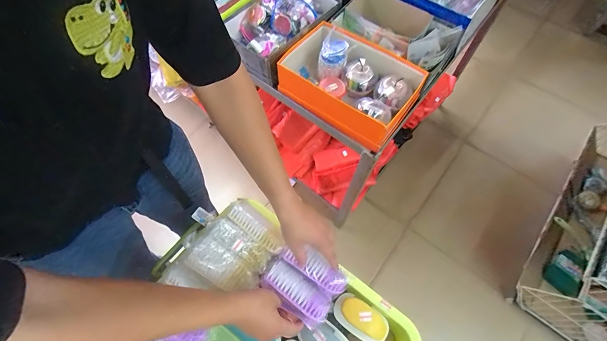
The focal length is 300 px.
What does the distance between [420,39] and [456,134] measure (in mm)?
1014

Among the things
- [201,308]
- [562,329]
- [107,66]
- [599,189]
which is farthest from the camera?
[599,189]

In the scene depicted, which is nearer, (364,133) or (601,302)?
(364,133)

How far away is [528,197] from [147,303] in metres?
1.635

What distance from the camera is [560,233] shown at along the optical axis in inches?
48.43

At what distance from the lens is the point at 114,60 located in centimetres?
30.4

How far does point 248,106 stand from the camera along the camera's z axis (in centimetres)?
44.9

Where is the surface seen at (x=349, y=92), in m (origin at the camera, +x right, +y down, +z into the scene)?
(0.122, -0.209, 0.791)

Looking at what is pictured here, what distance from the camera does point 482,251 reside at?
1500 millimetres

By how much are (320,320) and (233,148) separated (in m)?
0.352

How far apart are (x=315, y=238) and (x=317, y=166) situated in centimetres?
75.3

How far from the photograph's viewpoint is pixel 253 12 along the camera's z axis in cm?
86.4

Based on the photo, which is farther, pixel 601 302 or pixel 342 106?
pixel 601 302

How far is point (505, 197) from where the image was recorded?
4.914ft

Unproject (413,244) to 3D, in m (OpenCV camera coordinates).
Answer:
(0.544, 0.366, 1.474)

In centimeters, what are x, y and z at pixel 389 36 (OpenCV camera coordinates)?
(22.9, -35.8, 79.6)

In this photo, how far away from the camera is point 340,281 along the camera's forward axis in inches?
22.93

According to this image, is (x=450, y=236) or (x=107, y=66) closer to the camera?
(x=107, y=66)

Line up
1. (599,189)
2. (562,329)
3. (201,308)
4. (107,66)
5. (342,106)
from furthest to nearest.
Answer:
(599,189), (562,329), (342,106), (201,308), (107,66)

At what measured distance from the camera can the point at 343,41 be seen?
0.775 m

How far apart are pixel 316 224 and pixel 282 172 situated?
133 millimetres

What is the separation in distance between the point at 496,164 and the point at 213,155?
1521 mm

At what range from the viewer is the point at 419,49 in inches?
31.16
